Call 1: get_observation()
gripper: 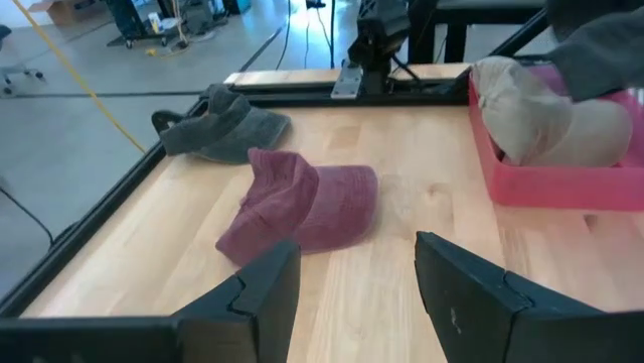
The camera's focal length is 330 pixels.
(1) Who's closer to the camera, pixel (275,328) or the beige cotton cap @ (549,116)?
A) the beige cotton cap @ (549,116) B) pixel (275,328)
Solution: B
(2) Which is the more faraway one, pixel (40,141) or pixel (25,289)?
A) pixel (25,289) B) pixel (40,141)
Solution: B
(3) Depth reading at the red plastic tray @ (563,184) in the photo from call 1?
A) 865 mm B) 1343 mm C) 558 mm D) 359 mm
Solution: D
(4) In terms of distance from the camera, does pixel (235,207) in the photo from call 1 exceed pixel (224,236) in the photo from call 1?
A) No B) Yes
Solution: B
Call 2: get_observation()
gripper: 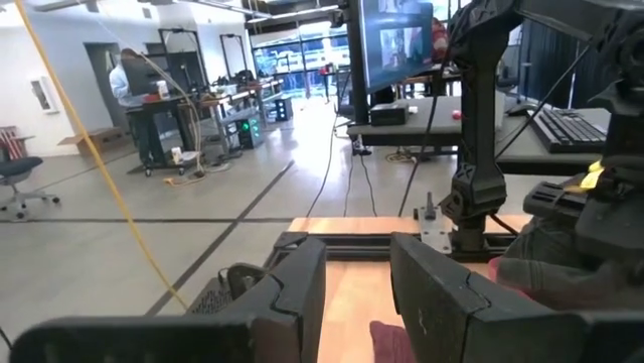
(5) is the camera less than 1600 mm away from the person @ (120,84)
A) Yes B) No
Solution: B
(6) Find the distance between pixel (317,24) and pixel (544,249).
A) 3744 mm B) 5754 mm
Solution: B
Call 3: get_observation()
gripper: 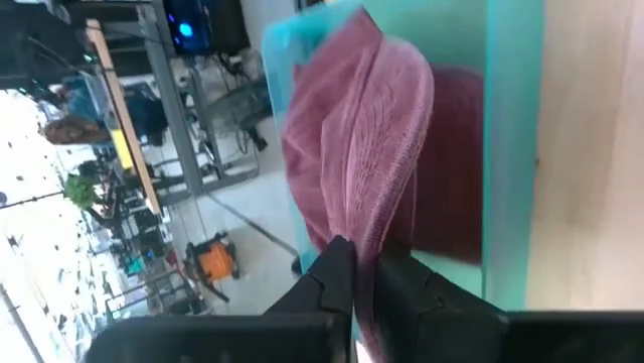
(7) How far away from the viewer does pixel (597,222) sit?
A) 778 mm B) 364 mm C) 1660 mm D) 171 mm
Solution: D
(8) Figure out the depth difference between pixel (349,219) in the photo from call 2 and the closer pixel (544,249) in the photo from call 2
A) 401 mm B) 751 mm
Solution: A
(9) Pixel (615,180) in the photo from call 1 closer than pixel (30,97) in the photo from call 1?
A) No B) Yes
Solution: B
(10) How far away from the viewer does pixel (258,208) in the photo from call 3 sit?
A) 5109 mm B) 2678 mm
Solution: B
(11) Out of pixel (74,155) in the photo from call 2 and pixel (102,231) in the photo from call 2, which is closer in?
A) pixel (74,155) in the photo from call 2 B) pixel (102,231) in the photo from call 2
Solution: B
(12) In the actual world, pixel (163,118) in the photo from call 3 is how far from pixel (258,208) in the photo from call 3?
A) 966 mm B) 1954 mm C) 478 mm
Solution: A
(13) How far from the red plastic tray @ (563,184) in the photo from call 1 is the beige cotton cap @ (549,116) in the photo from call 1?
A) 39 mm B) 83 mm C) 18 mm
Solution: B
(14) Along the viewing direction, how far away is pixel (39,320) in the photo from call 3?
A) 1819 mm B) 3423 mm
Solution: B
